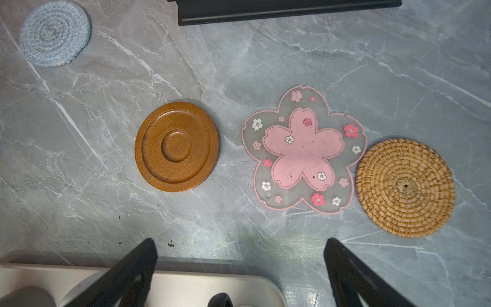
sideways + vertical offset from gripper axis to the grey-blue knitted round
Reply in plain English.
Relative to where the gripper currently aims, the grey-blue knitted round lies 27.5 centimetres to the left and 11.9 centimetres up.
State the distance between the gripper fingertips and the rattan coaster located at (404, 182). Reply in plain English.
Measured at the fingertips, my distance to the rattan coaster located at (404, 182) is 22.5 centimetres.
Distance, please: fingertips to the brown disc located at (178, 142). Reply in plain English.
The distance from the fingertips to the brown disc located at (178, 142) is 16.4 centimetres.
Distance the end effector must still advance to draw even with the grey-blue knitted round? Reply in plain English.
Projected onto the approach axis, the distance from the fingertips to the grey-blue knitted round comes to 24.9 centimetres.
